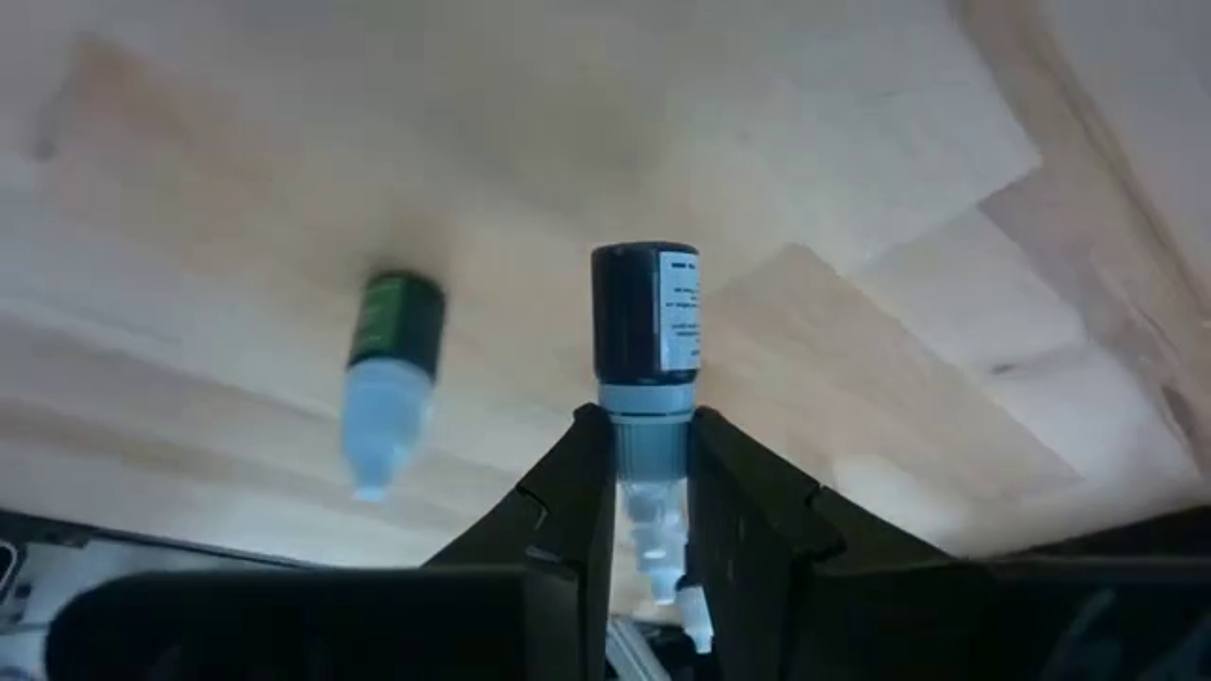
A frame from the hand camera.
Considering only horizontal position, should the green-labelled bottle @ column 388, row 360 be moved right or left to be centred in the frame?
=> right
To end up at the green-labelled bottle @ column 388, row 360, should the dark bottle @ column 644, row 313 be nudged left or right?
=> left
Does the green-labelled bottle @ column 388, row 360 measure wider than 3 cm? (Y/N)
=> N
